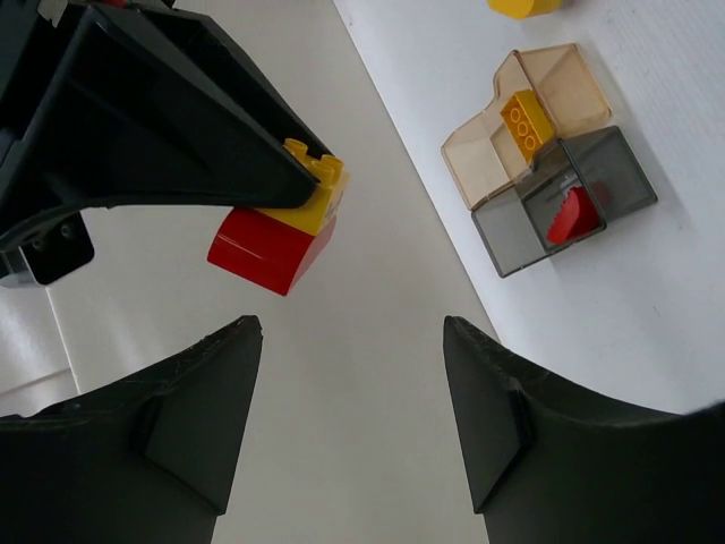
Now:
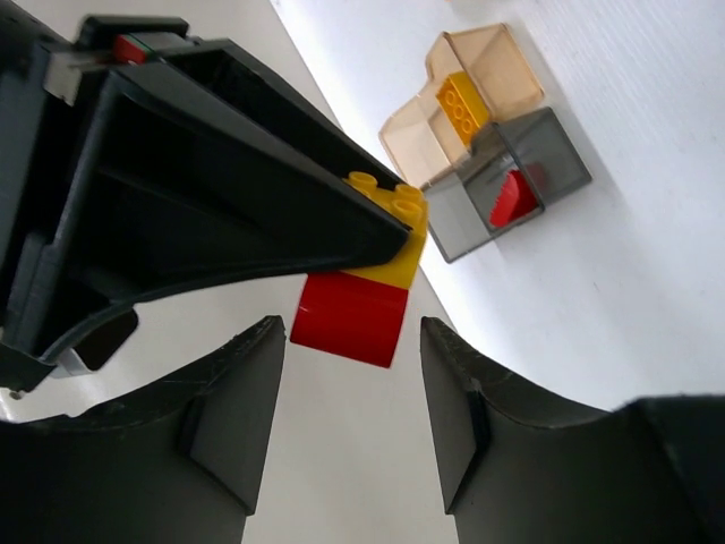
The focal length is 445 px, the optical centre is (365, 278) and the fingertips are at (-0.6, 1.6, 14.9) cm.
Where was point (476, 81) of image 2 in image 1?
[543, 98]
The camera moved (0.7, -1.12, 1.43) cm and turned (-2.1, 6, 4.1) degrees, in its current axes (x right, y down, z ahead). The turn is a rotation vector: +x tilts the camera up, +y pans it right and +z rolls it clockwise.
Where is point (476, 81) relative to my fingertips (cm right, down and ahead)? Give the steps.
In image 1: (543, 98)
Lens distortion: small
Corrected for the turn = (543, 98) rotated by (2.1, -6, -4.1) degrees = (480, 75)
Disparity in y = 75 - 81 = -6 px, too small to triangulate
Depth by eye: about 33.5 cm
Right of the camera: about 8.4 cm
Down from the camera: about -15.0 cm
Offset = (right, down, depth) - fingertips = (8.4, -15.0, 33.5) - (-0.6, 1.6, 14.9) = (9.0, -16.6, 18.6) cm
If I closed now, would that point be between the fingertips? no
